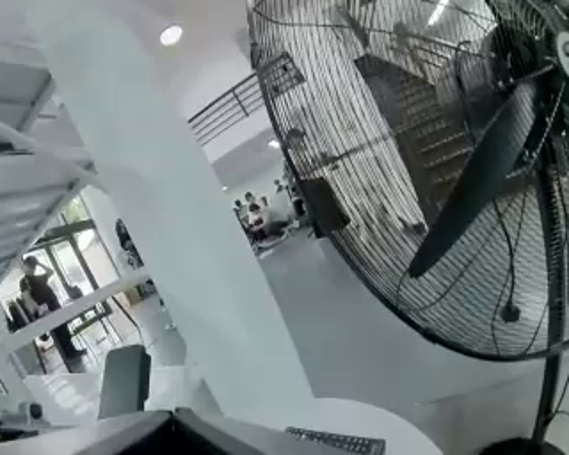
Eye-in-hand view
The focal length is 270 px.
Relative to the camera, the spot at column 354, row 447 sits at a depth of 31.7 centimetres.
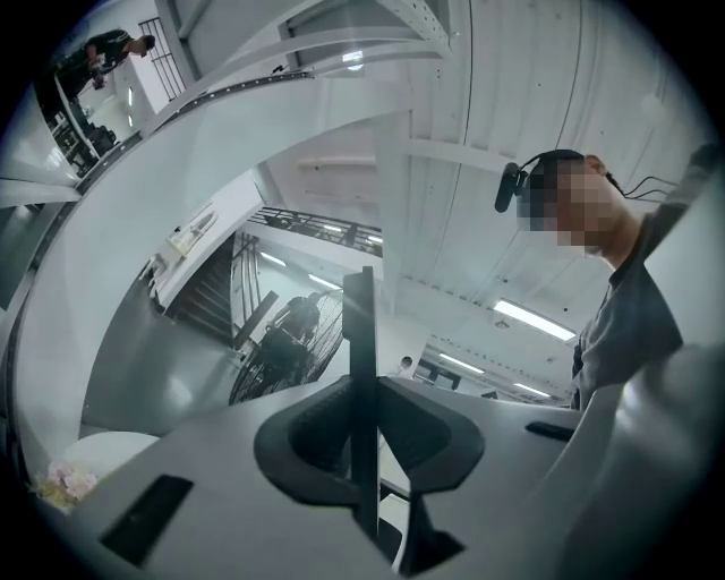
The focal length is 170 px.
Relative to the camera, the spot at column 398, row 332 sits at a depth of 343.8 centimetres.
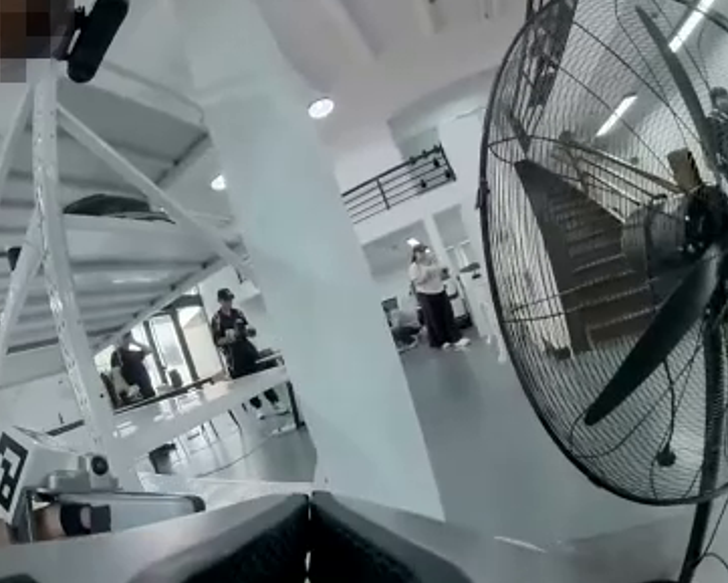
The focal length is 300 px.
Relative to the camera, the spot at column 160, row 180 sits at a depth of 100.7 centimetres.
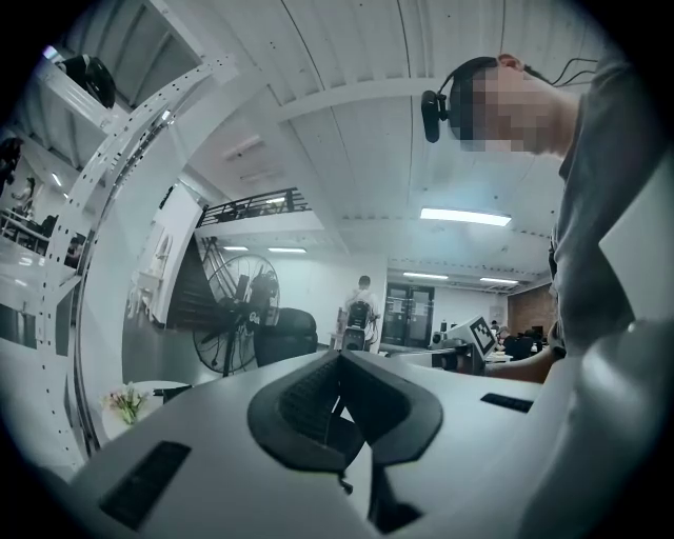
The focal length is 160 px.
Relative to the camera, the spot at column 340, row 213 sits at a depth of 271.0 centimetres.
